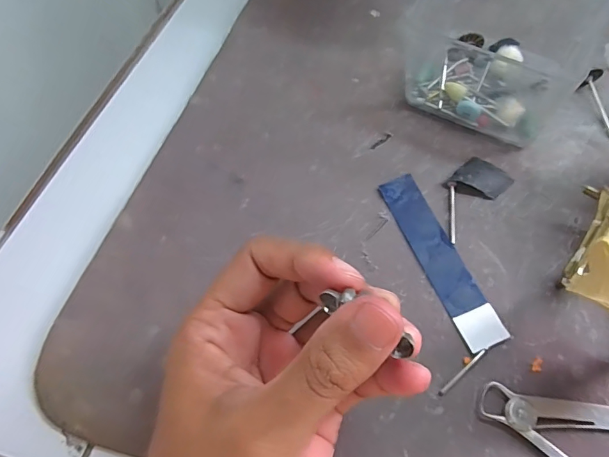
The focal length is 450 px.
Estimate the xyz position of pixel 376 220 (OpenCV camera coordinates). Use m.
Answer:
(0.040, -0.005, 0.247)

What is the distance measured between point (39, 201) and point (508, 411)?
272 millimetres

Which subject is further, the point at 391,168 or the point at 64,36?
the point at 64,36

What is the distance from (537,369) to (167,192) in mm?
215

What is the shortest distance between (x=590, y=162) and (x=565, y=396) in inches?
5.54

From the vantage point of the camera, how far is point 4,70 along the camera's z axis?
467mm

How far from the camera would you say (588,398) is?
196 mm

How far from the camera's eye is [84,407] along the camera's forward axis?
8.38 inches

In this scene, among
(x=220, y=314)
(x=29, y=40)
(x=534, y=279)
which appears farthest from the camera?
(x=29, y=40)

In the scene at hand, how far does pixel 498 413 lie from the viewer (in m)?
0.193

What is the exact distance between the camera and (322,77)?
305 millimetres

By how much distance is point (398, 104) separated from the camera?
0.941 feet

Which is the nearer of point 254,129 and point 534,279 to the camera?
point 534,279

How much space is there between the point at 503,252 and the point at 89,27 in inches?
20.77

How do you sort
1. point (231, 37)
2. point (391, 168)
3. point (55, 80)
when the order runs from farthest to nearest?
point (55, 80) → point (231, 37) → point (391, 168)

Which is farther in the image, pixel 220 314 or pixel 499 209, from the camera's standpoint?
pixel 499 209

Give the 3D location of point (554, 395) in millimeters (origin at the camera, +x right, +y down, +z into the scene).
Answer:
(115, 77, 198)

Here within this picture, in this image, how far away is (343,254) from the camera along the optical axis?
9.36 inches

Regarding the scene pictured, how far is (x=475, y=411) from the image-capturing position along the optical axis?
198 millimetres

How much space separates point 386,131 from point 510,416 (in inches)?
6.70

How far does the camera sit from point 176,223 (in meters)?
0.255

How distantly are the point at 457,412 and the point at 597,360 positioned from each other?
72 millimetres

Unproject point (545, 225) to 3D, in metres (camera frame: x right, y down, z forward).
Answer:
(0.133, -0.002, 0.239)
